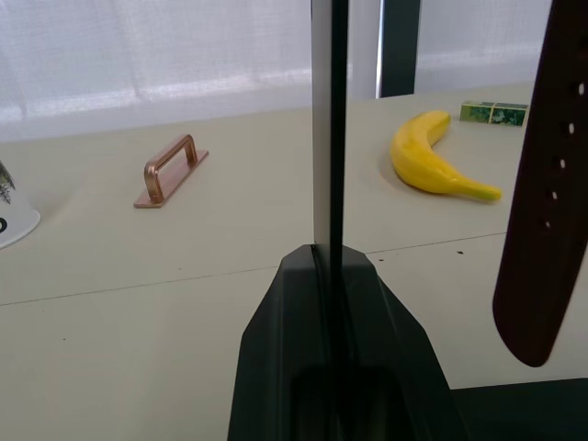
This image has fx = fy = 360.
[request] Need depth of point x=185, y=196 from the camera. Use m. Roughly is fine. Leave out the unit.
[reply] 0.35
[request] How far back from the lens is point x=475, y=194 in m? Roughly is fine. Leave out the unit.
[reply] 0.28
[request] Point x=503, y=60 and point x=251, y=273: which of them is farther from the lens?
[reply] point x=503, y=60
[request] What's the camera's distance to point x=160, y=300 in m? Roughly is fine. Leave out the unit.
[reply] 0.22
